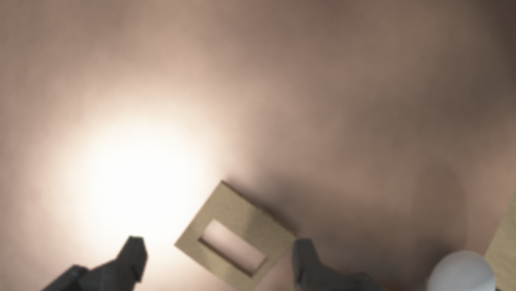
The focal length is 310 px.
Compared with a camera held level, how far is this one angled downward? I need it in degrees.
88 degrees
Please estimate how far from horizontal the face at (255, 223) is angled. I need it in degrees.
0 degrees
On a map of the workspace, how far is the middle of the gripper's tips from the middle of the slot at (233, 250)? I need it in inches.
1 inch
